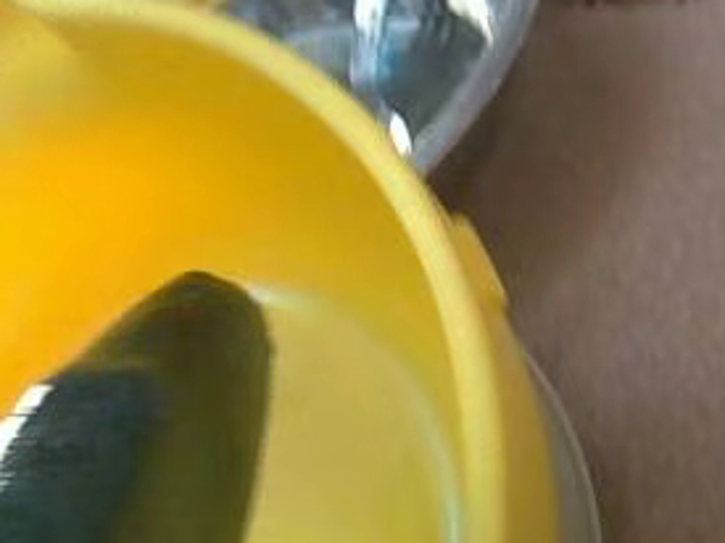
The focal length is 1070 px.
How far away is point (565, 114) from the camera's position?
0.192 metres

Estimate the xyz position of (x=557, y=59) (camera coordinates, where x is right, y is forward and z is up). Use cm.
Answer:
(3.8, 20.3, 4.1)

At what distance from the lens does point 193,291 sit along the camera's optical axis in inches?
3.69

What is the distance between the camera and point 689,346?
0.149m

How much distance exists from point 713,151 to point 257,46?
0.300ft

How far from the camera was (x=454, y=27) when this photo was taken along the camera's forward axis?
0.669ft

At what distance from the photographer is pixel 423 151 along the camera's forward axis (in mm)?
175

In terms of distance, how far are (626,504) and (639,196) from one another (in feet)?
0.180

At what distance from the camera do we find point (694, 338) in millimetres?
150

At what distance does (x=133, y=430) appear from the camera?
0.072 metres

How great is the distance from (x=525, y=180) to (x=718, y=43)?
43 millimetres

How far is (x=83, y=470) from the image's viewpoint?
0.068m

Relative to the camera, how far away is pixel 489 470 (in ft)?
0.259

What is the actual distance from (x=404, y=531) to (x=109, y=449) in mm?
79

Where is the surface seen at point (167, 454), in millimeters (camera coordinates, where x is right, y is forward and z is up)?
(-13, 74, -12)

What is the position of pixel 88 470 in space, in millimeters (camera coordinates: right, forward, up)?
(-17, 69, -12)
